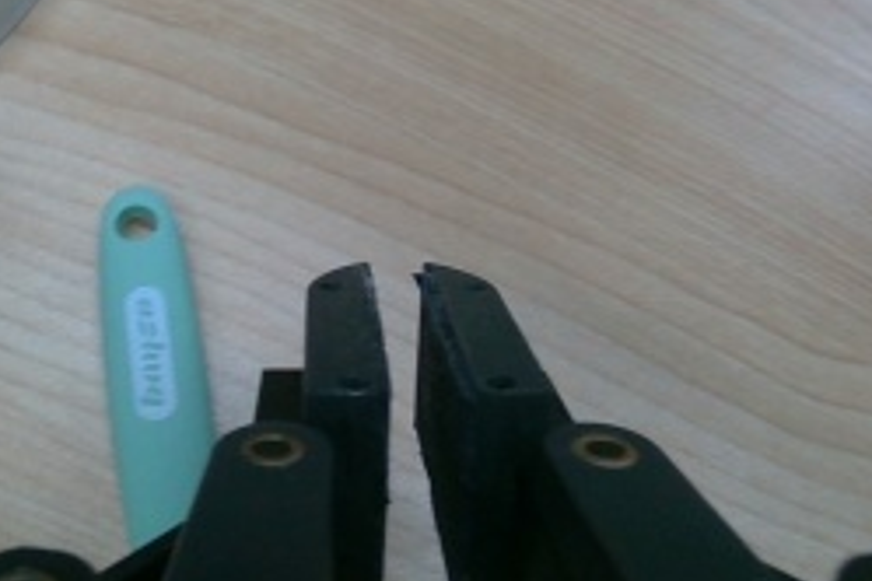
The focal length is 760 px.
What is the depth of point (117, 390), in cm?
13.4
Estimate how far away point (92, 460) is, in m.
0.134
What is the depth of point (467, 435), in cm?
7.5
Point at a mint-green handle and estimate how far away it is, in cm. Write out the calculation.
Pixel: (148, 316)
Opposite edges: (108, 369), (202, 357)
Apparent size = √((202 - 108)² + (369 - 357)²) = 95 px
Real size ≈ 1.7 cm
Depth = focal length × real size / apparent size = 760 × 1.7 / 95 = 13.6 cm
